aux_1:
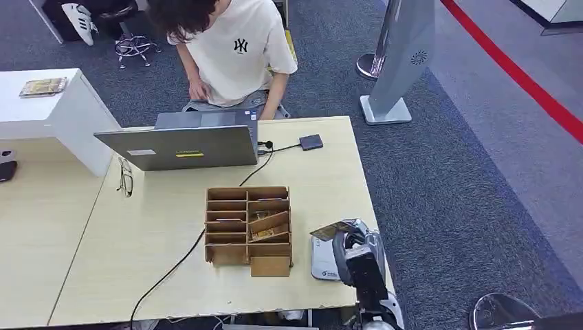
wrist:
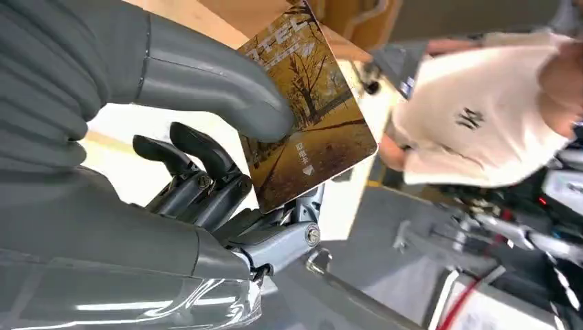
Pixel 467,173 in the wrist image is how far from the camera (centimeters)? 82.7 cm.
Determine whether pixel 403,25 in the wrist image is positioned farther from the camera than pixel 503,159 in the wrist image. No.
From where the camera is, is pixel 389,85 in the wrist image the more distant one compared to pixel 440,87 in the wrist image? No.
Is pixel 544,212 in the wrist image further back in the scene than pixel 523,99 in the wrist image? Yes.
